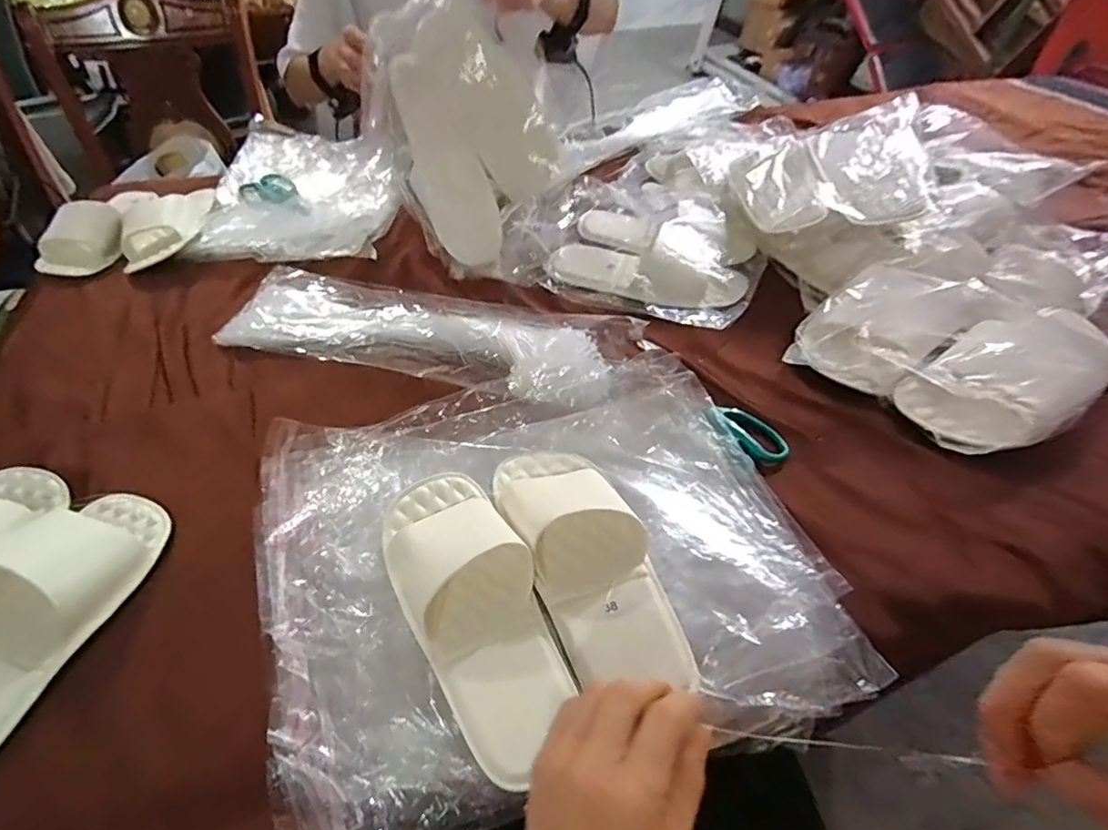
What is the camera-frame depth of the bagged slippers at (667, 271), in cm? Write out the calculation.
Edges: (553, 250), (752, 294)
Real size parallel to the image plane ≈ 25.6 cm
Size in the image = √((752 - 553)² + (294 - 250)²) = 204 px
Focal length ≈ 540 px
Depth = focal length · real size / size in the image = 540 · 25.6 / 204 = 67.8 cm
